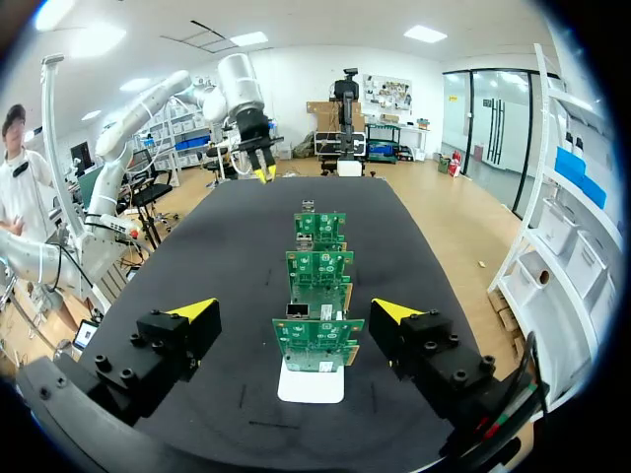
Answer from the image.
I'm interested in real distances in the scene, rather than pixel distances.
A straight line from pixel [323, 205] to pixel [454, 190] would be two hundred ninety-six centimetres long.
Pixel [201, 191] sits two hundred ninety-two centimetres from the camera.
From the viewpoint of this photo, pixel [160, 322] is six centimetres away.
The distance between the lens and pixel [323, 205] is sixty-one centimetres.
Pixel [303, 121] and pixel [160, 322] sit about four hundred fifteen centimetres from each other.
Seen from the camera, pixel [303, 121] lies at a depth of three hundred sixty-four centimetres.
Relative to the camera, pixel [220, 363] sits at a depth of twenty-three centimetres.
